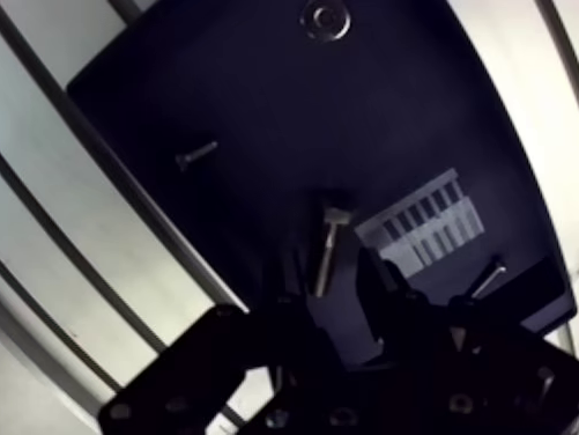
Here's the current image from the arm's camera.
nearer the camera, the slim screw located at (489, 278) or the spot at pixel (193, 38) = spot at pixel (193, 38)
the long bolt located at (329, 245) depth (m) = 0.18
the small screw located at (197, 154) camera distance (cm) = 17
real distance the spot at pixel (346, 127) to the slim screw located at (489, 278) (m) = 0.10
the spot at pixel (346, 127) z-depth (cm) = 17
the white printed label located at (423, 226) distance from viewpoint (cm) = 19
